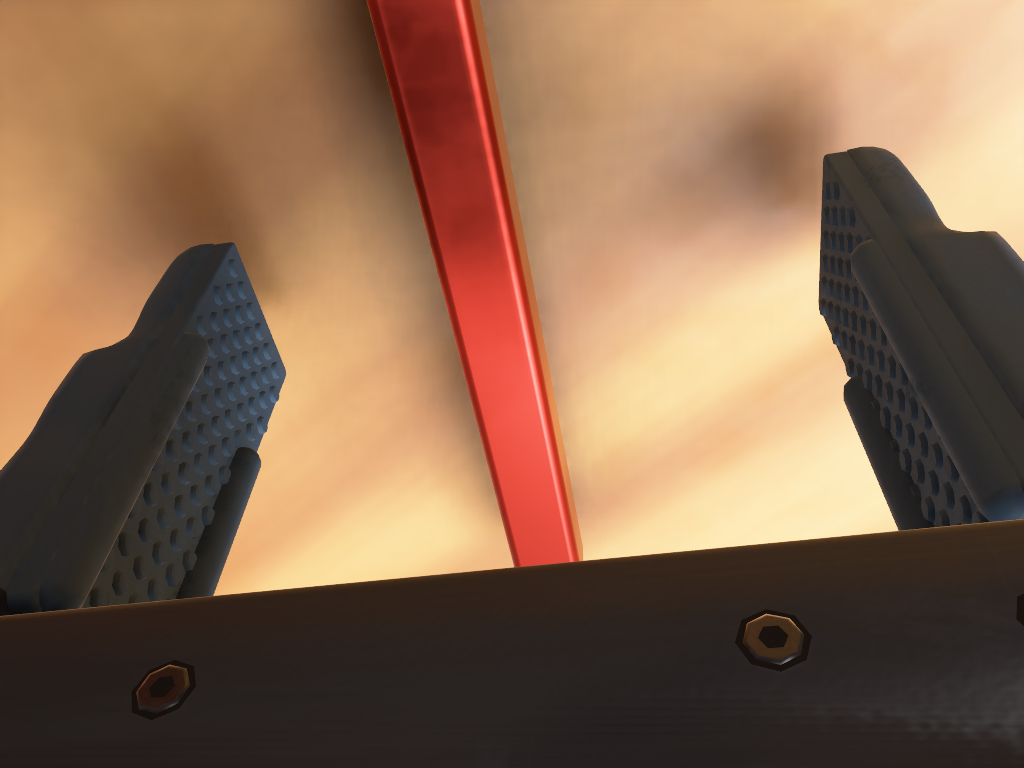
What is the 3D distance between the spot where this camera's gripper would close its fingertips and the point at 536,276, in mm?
18

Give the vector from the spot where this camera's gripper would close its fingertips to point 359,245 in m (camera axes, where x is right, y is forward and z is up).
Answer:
(-0.031, 0.015, 0.007)

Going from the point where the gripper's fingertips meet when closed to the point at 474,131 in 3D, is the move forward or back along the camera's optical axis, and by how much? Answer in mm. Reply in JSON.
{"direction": "back", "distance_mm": 21}

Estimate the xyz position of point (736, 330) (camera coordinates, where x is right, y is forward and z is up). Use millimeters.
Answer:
(44, 176, 10)

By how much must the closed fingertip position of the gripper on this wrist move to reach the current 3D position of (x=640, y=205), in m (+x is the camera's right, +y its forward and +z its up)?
(0.020, 0.009, 0.013)

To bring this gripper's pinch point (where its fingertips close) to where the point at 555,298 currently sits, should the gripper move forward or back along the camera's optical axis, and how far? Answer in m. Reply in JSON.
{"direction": "forward", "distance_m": 0.021}

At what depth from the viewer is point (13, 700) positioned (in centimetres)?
6.7

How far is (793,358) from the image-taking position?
180 millimetres

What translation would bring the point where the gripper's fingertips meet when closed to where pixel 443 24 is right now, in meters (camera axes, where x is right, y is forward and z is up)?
(-0.012, -0.030, 0.030)

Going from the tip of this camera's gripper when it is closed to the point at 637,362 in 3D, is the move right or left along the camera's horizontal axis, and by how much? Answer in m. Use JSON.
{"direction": "right", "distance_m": 0.022}

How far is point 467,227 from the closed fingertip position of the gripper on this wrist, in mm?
16

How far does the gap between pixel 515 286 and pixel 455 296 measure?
1.0 centimetres

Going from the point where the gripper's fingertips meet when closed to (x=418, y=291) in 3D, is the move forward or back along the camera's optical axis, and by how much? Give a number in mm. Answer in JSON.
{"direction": "forward", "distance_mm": 21}

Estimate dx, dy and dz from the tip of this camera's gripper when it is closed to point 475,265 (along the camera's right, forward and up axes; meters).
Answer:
(-0.009, -0.007, 0.000)

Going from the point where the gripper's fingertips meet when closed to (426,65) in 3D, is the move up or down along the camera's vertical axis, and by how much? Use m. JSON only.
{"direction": "up", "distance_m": 0.026}

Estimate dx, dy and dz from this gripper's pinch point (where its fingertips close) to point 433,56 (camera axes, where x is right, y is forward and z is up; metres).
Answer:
(-0.014, -0.027, 0.027)

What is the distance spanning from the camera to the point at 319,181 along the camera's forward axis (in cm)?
16.0

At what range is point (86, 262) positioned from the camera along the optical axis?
0.564 ft

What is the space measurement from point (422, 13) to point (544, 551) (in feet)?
0.35
